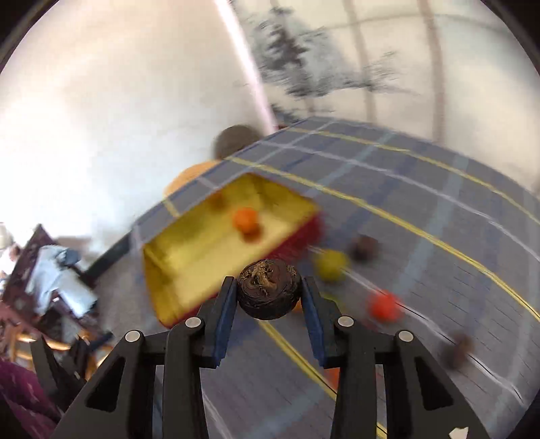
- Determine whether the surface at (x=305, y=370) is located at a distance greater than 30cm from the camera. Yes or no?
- no
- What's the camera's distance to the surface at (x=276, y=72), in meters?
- 1.224m
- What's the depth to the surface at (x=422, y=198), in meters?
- 0.261m
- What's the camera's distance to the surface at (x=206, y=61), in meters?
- 1.183m
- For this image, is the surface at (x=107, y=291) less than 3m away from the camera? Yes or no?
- yes
